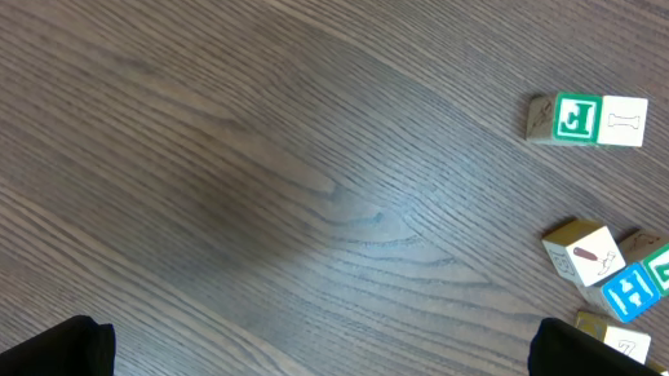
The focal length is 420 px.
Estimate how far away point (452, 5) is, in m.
0.291
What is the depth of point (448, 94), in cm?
29.4
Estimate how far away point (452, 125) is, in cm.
29.6
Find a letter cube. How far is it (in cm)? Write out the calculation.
Position in the image: (581, 248)
Endpoints: (569, 224), (598, 280)
Span in the image = sqrt((598 - 569)**2 + (280 - 224)**2) = 63 px
Physical span ~ 4.1 cm
Depth = focal length * physical span / span in the image = 420 * 4.1 / 63 = 27.3 cm
